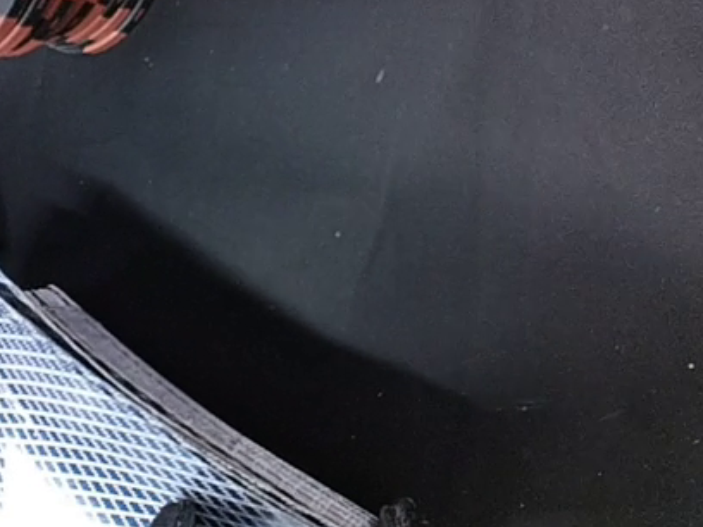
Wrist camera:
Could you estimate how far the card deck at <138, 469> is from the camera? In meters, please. 0.094
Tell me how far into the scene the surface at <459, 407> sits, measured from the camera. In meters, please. 0.094
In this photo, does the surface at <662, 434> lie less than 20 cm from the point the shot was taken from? Yes.
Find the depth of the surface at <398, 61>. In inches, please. 3.5
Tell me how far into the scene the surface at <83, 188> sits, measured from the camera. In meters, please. 0.113
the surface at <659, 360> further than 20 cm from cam No.
